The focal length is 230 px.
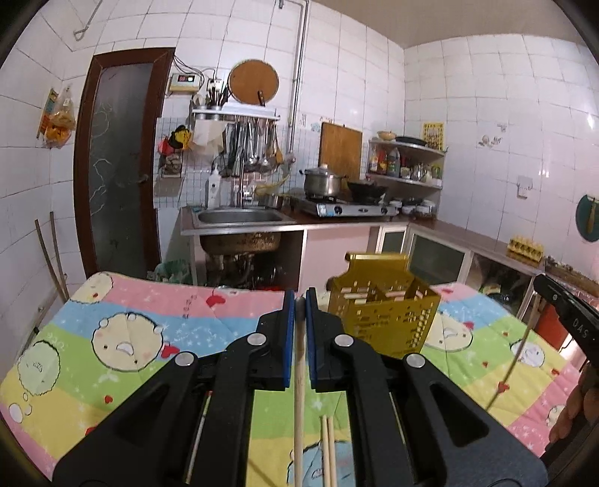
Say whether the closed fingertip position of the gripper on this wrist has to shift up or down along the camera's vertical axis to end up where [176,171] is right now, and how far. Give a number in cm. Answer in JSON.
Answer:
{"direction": "up", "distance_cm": 41.7}

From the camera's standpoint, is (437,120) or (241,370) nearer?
(241,370)

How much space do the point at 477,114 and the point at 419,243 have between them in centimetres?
134.3

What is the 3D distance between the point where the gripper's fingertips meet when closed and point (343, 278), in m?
0.211

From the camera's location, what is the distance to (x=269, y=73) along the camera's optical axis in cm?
134.8

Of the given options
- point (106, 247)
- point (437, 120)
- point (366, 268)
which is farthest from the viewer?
point (437, 120)

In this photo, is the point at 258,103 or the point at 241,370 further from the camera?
the point at 258,103

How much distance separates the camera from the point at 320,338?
0.077 metres

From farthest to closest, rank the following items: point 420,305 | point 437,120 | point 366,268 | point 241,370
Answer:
point 437,120
point 366,268
point 420,305
point 241,370

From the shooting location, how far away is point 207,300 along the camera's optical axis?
0.434 metres

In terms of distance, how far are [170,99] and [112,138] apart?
1.527ft

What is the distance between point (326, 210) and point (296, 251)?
29.1 centimetres

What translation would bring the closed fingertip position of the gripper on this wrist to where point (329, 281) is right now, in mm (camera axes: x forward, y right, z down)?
(1352, 196, 241)

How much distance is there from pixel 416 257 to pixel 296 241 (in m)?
0.969

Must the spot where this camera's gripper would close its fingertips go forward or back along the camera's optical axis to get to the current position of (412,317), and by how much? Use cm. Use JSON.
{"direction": "forward", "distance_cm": 15.1}

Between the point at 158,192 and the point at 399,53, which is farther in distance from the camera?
the point at 399,53

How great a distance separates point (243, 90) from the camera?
1313 millimetres

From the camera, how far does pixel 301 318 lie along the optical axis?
4.30 inches

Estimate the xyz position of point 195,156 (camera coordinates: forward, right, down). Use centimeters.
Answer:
(133.0, -67.5, -53.6)

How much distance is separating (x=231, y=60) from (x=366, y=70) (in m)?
1.280

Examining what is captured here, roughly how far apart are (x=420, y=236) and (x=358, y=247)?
0.496 m

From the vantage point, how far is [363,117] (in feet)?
6.109

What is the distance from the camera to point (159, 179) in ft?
4.145

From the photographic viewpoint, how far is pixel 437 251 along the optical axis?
141.8 centimetres

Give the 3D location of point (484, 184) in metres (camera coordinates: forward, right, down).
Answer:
(1.463, 1.575, -0.464)

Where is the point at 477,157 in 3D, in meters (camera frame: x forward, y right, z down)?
(1.479, 1.542, -0.707)

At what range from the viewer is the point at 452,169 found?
1.733m
